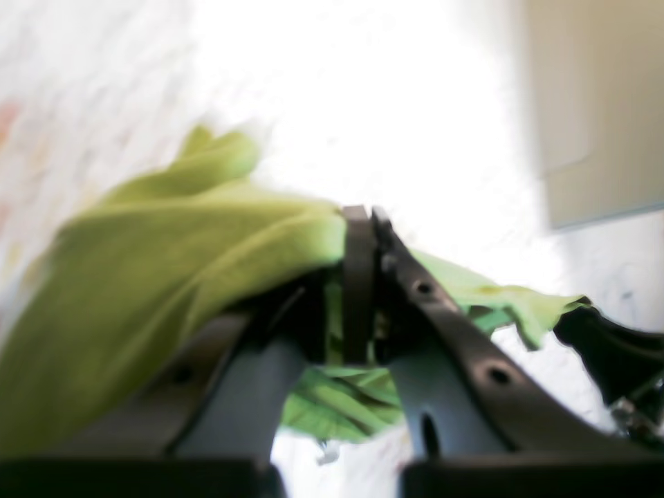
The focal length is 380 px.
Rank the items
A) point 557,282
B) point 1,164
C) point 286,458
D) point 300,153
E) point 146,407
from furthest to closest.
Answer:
point 557,282 > point 300,153 > point 286,458 > point 1,164 > point 146,407

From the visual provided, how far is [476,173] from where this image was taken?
0.547 m

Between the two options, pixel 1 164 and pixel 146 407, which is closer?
pixel 146 407

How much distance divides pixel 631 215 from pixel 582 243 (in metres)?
0.157

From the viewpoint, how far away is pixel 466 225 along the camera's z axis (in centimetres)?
50.8

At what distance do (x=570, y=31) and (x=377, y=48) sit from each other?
1.419ft

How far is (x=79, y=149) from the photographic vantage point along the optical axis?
258 millimetres

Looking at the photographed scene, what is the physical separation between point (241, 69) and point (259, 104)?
3.4 cm

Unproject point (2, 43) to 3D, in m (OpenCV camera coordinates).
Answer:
(-0.210, -0.131, 0.245)

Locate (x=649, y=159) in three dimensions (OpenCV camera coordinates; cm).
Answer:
(49.6, -14.0, 56.3)

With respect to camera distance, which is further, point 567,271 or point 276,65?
point 567,271

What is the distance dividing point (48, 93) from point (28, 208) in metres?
0.080

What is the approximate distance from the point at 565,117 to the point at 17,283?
2.569 ft

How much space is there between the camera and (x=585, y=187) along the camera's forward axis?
24.86 inches

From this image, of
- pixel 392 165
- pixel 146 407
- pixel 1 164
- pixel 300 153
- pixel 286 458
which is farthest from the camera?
pixel 392 165

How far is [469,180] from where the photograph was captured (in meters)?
0.534

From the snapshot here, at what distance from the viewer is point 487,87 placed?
0.611m

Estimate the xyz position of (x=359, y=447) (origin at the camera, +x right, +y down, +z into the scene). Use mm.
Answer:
(26, 187, 349)

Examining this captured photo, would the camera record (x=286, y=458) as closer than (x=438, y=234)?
Yes

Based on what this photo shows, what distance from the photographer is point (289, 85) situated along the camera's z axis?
0.378 metres

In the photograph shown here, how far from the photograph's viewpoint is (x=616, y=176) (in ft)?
1.959

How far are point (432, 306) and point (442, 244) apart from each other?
16.06 inches

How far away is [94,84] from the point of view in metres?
0.271
